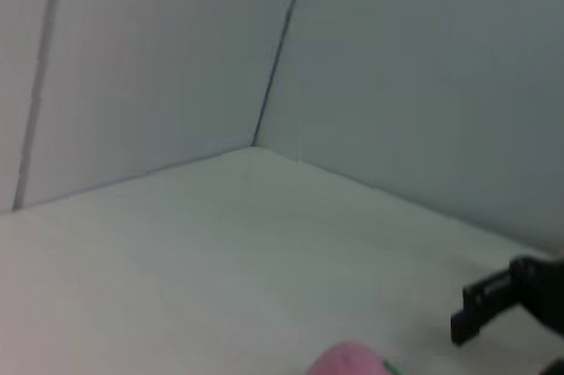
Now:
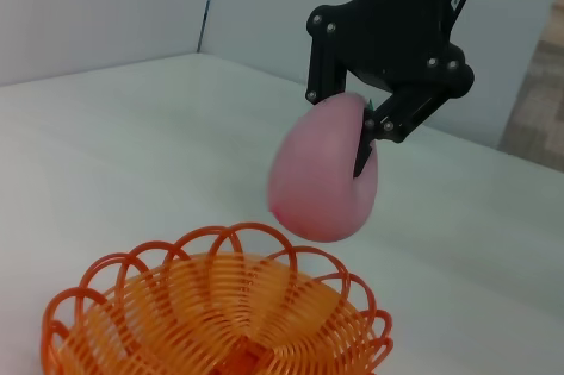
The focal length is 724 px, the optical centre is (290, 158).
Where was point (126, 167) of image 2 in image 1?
[196, 297]
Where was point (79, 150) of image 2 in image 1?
[148, 277]
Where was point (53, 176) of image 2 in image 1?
[125, 312]
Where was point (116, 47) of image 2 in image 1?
[178, 149]
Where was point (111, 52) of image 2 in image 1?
[173, 155]
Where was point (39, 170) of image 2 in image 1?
[112, 305]
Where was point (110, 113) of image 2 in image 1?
[175, 228]
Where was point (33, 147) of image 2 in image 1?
[104, 274]
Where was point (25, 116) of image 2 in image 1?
[94, 234]
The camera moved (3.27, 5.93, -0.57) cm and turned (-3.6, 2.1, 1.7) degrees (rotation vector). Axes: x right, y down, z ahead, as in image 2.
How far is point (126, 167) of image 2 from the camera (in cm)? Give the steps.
Same point in image 1: (196, 297)
Lens distortion: small
With the camera's turn undone = (196, 297) rotated by (3.6, -2.1, -1.7) degrees = (173, 254)
Shift in y = 254 - 167 = 87 px
Pixels from centre = 254 - 158 = 96 px
Depth = (focal length × move down - pixels from centre × move ahead) / shift = (724 × 5.93 - 96 × (-0.57)) / 87 = (4293.32 - (-54.72)) / 87 = 4348.04 / 87 = 50.0 cm
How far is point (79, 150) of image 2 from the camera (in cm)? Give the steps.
Same point in image 1: (148, 277)
Lens distortion: small
With the camera's turn undone = (148, 277) rotated by (3.6, -2.1, -1.7) degrees = (124, 236)
Shift in y = 236 - 150 = 86 px
Pixels from centre = 236 - 158 = 78 px
Depth = (focal length × move down - pixels from centre × move ahead) / shift = (724 × 5.93 - 78 × (-0.57)) / 86 = (4293.32 - (-44.46)) / 86 = 4337.78 / 86 = 50.4 cm
